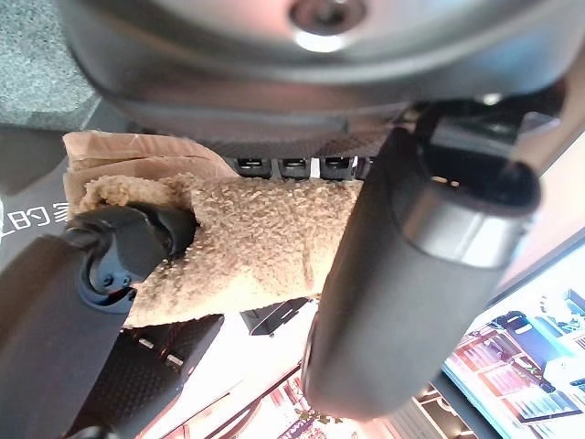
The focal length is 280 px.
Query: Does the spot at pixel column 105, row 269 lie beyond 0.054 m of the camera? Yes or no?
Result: yes
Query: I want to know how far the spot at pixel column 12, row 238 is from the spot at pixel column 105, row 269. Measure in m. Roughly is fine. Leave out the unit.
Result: 0.28
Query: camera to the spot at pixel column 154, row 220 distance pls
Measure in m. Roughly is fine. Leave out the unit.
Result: 0.10
